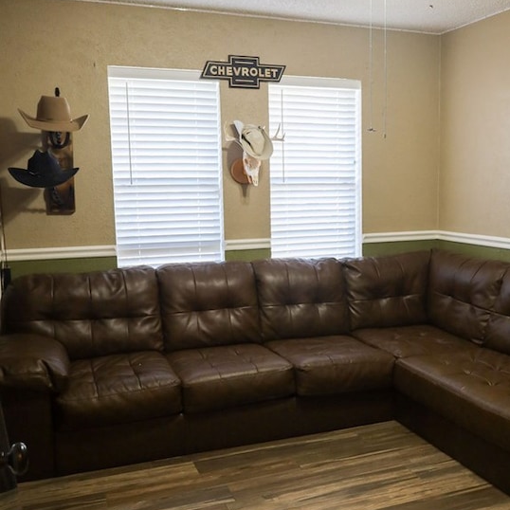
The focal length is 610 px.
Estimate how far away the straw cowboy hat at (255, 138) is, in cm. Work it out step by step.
Edges: (233, 127), (273, 147)
True span ≈ 31.7 cm
Span in pixels = √((273 - 233)² + (147 - 127)²) = 45 px
Depth = focal length × true span / span in pixels = 610 × 31.7 / 45 = 429.7 cm
